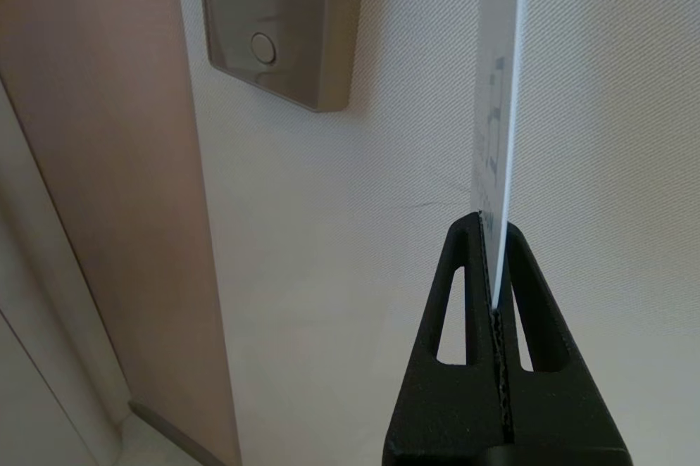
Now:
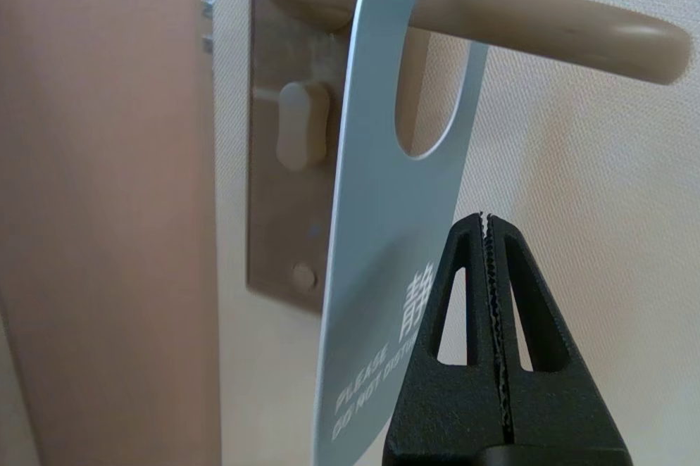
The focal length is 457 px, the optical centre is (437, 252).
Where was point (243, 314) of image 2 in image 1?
[212, 97]
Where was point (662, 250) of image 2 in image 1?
[631, 22]
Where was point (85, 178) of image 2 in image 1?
out of view
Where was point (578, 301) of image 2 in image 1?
[537, 85]
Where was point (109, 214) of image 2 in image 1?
out of view
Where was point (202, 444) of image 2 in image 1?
[201, 245]
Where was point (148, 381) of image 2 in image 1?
[146, 180]
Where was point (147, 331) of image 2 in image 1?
[137, 127]
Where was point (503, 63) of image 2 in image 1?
out of view
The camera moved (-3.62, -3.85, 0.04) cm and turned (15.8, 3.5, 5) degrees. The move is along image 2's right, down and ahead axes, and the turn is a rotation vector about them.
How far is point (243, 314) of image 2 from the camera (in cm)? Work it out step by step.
Same point in image 1: (212, 97)
Lens distortion: small
Without the rotation = (212, 97) rotated by (-15.8, -3.5, -5) degrees = (181, 246)
Shift in y = 246 - 314 = -68 px
Pixels from centre = 246 - 252 = -6 px
Depth = (focal length * move down - pixels from centre * move ahead) / shift = (457 * (-3.85) - (-6) * 0.04) / (-68) = (-1759.45 - (-0.24)) / (-68) = -1759.21 / (-68) = 25.9 cm
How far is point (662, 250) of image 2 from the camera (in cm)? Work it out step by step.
Same point in image 1: (631, 22)
Lens distortion: small
Without the rotation = (631, 22) rotated by (-15.8, -3.5, -5) degrees = (569, 154)
Shift in y = 154 - 250 = -96 px
Pixels from centre = 154 - 252 = -98 px
Depth = (focal length * move down - pixels from centre * move ahead) / shift = (457 * (-3.85) - (-98) * 0.04) / (-96) = (-1759.45 - (-3.92)) / (-96) = -1755.53 / (-96) = 18.3 cm
